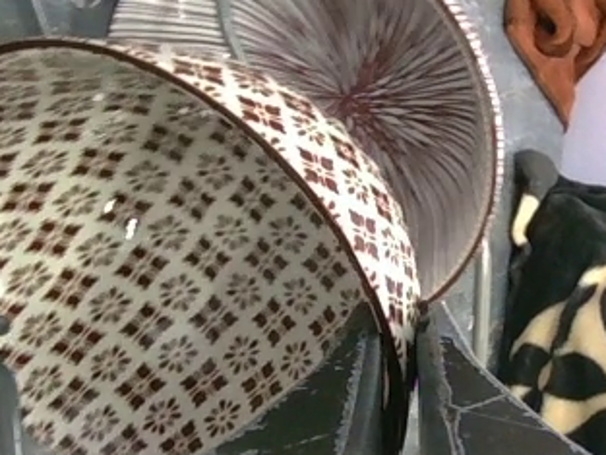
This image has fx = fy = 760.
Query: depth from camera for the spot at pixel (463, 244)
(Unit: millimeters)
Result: 185
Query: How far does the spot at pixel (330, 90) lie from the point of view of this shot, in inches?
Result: 7.7
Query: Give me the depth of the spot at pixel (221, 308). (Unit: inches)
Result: 7.4
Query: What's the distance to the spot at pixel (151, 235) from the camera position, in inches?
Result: 7.5
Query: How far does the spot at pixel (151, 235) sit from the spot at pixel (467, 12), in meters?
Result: 0.351
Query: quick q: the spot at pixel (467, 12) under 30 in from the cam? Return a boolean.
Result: True
